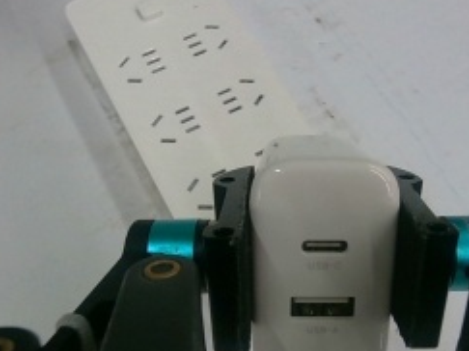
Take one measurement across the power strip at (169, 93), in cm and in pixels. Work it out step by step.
Actual span ≈ 8.4 cm
Edges: (122, 119), (257, 46)
Apparent span = √((257 - 122)² + (119 - 46)²) = 153 px
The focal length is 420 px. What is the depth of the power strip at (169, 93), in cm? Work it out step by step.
Depth = focal length × actual span / apparent span = 420 × 8.4 / 153 = 23.1 cm
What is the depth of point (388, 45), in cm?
28.0
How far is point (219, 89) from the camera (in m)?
0.225
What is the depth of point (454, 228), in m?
0.084
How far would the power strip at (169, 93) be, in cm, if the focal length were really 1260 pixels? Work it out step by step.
Depth = focal length × actual span / apparent span = 1260 × 8.4 / 153 = 69.2 cm
